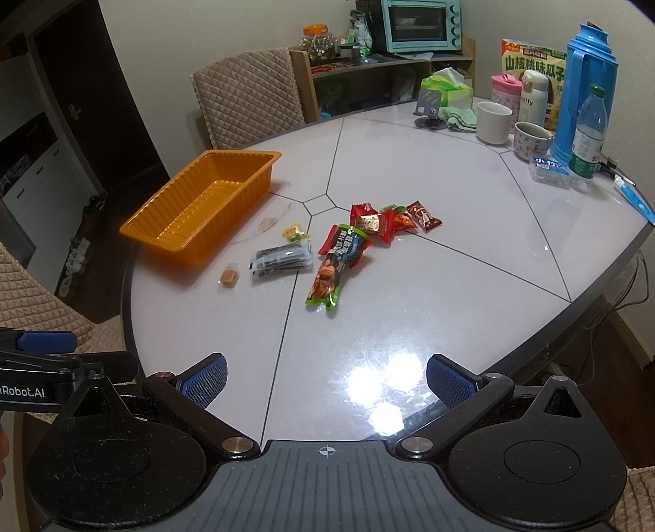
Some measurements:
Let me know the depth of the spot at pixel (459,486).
4.2 cm, roughly.
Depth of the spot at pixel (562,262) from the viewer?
I'd say 35.6 cm.
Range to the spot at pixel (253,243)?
The spot at pixel (253,243) sits about 47.6 cm away.
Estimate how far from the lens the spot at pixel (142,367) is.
35.9 cm, roughly.
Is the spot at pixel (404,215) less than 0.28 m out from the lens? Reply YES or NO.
NO.
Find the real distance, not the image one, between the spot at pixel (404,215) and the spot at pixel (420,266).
Around 9.0 cm, point to point.
